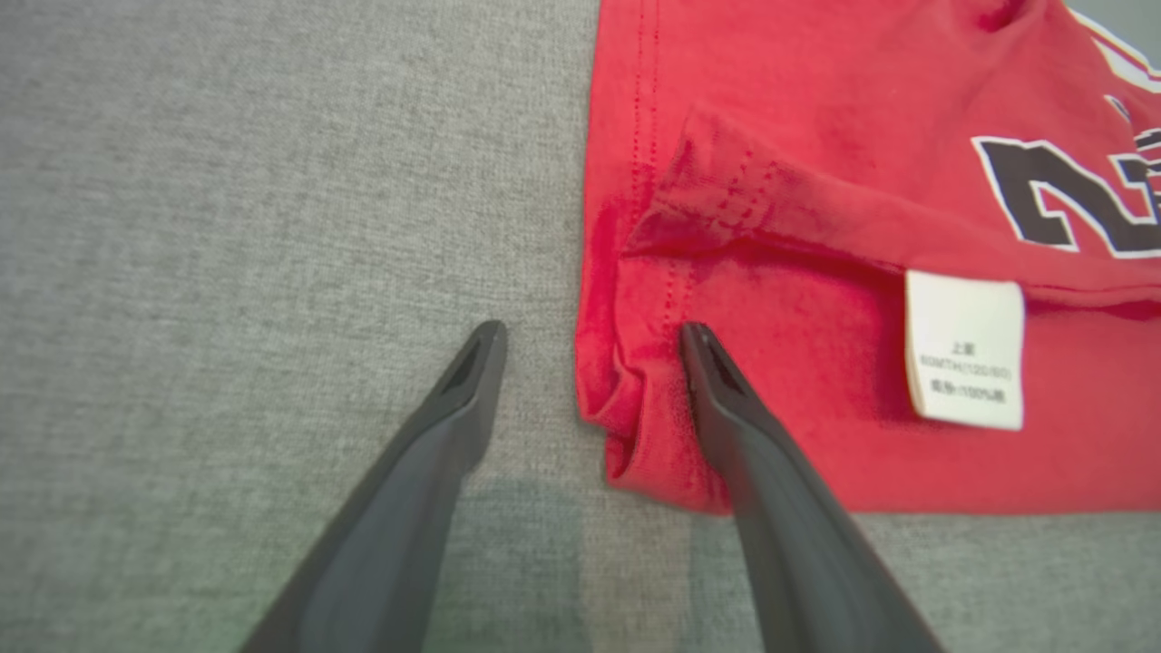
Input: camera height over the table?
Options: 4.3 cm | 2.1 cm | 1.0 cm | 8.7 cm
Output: 8.7 cm
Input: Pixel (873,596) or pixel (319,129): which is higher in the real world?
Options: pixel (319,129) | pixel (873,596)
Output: pixel (873,596)
